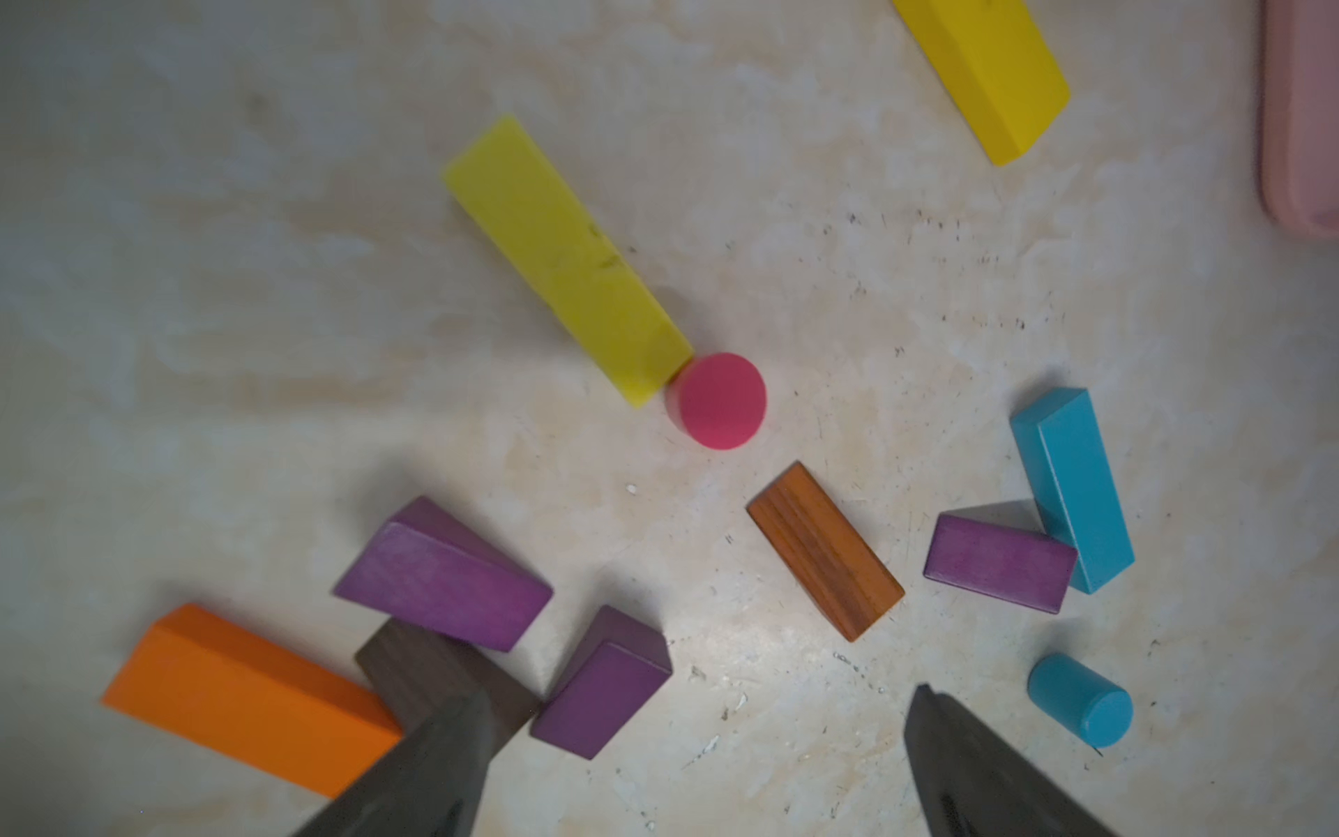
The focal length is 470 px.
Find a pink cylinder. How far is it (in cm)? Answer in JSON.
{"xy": [722, 401], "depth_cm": 15.1}
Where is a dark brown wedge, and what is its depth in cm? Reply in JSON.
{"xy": [435, 670], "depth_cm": 16.6}
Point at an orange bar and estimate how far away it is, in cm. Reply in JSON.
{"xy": [247, 699], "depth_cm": 15.2}
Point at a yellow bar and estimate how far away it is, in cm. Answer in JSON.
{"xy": [565, 257], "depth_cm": 14.5}
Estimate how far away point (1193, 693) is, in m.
0.269
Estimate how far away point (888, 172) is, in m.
0.183
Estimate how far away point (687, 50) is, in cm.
16.1
